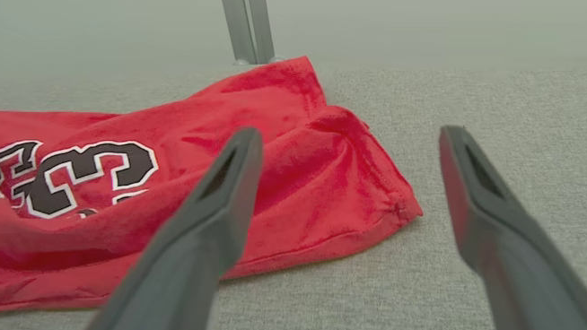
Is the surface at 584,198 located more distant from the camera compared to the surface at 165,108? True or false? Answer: False
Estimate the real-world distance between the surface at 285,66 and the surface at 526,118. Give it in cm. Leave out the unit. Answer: 19.9
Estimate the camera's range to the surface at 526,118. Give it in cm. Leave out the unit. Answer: 33.4
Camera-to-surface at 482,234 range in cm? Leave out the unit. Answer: 8.2
